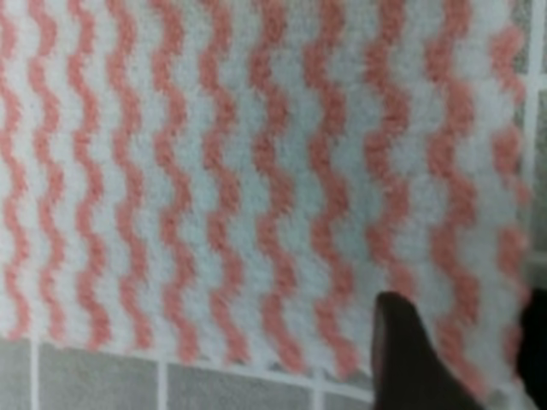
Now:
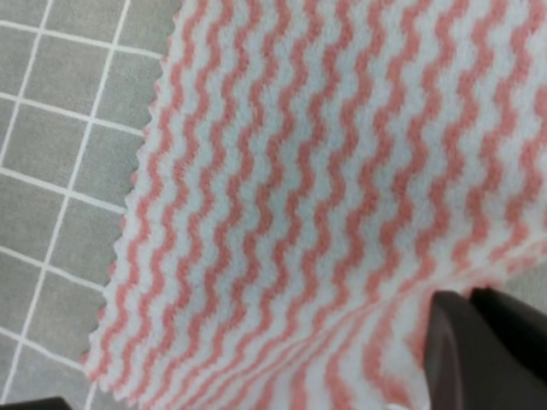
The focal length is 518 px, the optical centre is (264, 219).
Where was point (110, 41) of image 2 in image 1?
out of view
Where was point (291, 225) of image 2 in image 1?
[81, 27]
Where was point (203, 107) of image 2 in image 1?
out of view
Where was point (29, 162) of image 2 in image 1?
out of view
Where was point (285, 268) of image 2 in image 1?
[91, 94]
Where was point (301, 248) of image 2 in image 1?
[102, 56]
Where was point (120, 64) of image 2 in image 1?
out of view
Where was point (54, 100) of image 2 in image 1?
out of view
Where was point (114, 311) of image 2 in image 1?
out of view
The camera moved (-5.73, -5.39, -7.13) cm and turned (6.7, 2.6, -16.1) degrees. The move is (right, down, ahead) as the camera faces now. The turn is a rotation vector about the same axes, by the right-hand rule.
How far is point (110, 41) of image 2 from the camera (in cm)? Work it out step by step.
Same point in image 1: out of view, so can't triangulate
Depth: about 26.2 cm
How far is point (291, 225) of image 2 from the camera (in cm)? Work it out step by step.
Same point in image 1: (81, 27)
Lens distortion: small
Corrected for the turn = (81, 27) rotated by (-6.7, -2.6, 16.1) degrees = (113, 46)
Shift in y = 46 - 225 = -179 px
Pixels from centre = 46 - 219 = -173 px
Depth = (focal length * move down - pixels from centre * move ahead) / shift = (518 * (-5.39) - (-173) * (-7.13)) / (-179) = (-2792.02 - 1233.49) / (-179) = -4025.51 / (-179) = 22.5 cm
